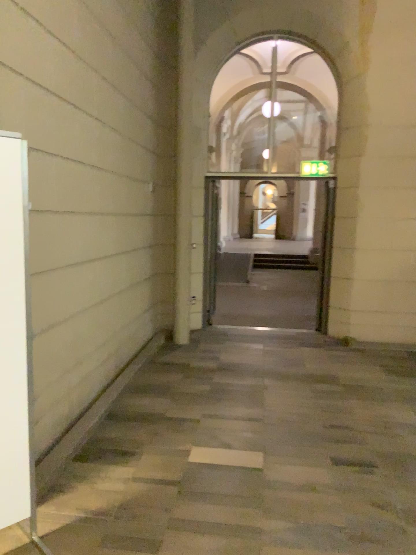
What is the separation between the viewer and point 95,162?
12.2ft

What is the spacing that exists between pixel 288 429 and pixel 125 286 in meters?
2.19

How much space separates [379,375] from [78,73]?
12.8 feet

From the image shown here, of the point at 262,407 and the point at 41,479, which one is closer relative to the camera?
the point at 41,479

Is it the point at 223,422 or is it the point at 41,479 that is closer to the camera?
the point at 41,479

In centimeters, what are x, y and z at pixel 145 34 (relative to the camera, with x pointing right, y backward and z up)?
(-66, -491, 253)

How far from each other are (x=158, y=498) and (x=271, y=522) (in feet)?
2.10

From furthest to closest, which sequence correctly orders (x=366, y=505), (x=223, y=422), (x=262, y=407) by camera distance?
1. (x=262, y=407)
2. (x=223, y=422)
3. (x=366, y=505)

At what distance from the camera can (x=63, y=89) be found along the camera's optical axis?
3.06m

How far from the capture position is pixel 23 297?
2074 millimetres

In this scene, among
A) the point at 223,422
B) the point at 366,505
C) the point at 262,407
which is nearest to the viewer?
the point at 366,505

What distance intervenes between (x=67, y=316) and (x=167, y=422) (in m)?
1.12

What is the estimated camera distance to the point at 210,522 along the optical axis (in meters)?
2.41

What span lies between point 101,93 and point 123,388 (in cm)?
255

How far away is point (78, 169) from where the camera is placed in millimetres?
3393

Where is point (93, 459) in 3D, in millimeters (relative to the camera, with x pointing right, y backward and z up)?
(-739, -2975, -1220)

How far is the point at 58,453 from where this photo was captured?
9.59 feet

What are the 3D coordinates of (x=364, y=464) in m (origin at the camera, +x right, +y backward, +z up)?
(1.03, -3.01, -1.26)

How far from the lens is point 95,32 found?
3.60 m

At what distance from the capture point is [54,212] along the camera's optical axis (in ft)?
9.92

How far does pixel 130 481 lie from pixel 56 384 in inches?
34.2

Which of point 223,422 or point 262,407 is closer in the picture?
point 223,422

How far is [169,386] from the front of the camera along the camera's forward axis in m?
4.30
